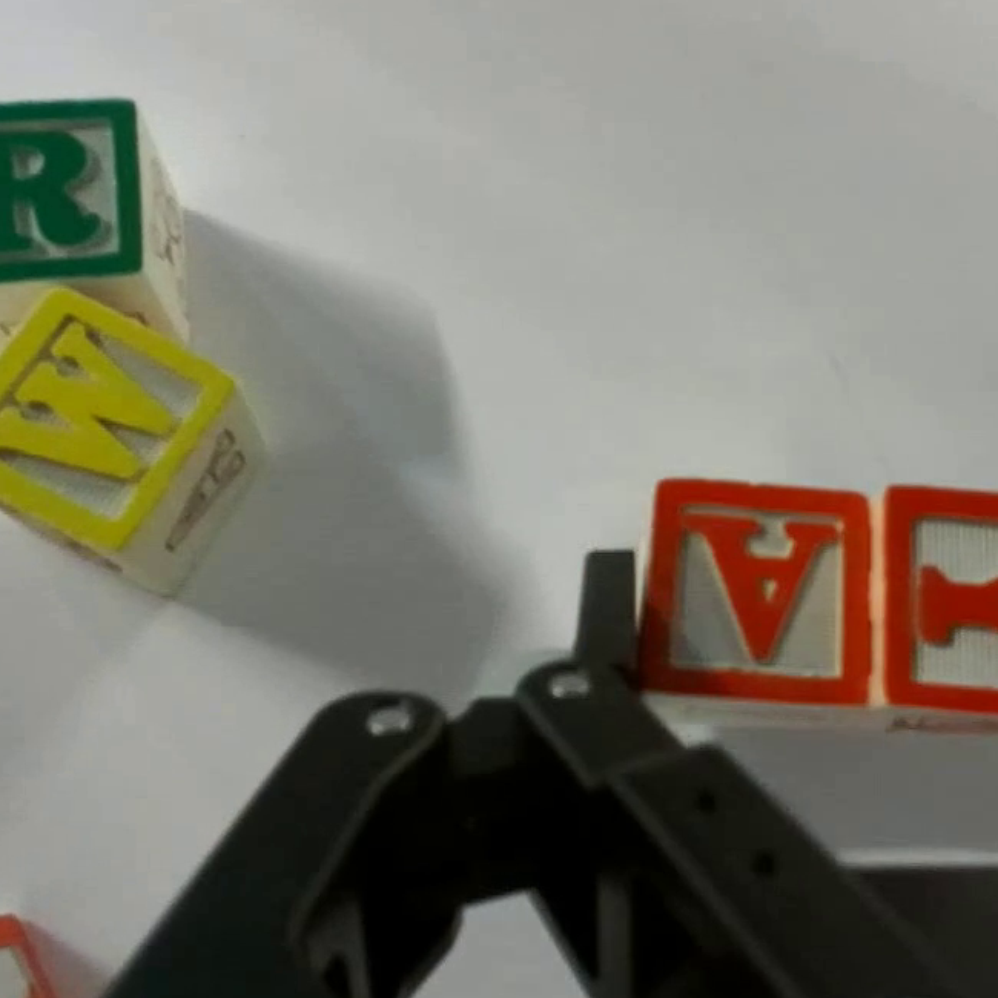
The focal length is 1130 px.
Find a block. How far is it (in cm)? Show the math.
Location: (103, 441)
Edge pixels: (44, 535), (170, 340)
Size in pixels = sqrt((170 - 44)^2 + (535 - 340)^2) = 232 px
Actual size ≈ 3.0 cm
Distance from the camera = focal length * actual size / size in pixels = 1130 * 3.0 / 232 = 14.6 cm
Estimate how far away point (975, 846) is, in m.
0.182
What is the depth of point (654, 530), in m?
0.140
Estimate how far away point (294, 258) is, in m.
0.195
